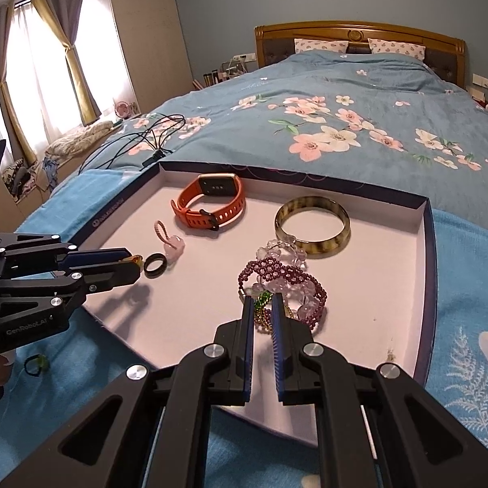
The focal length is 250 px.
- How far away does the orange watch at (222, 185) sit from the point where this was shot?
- Roughly 24.4 centimetres.
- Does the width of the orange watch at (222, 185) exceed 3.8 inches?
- no
